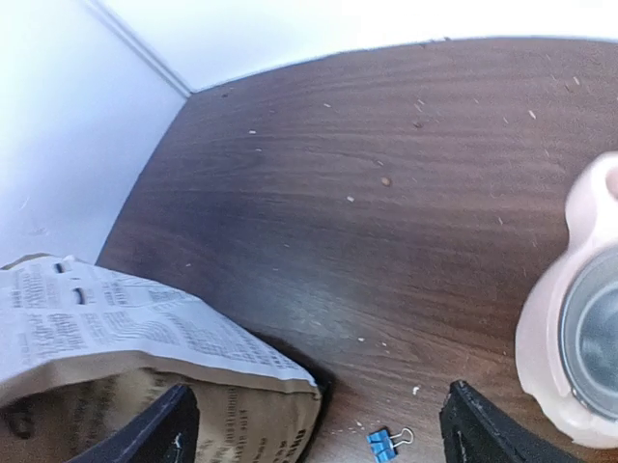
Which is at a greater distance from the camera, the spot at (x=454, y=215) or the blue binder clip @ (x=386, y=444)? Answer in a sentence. I think the spot at (x=454, y=215).
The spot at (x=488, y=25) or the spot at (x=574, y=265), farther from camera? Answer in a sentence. I think the spot at (x=488, y=25).
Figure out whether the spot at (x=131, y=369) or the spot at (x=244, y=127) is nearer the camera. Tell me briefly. Should be the spot at (x=131, y=369).
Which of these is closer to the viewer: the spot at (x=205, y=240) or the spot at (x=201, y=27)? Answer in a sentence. It's the spot at (x=205, y=240).
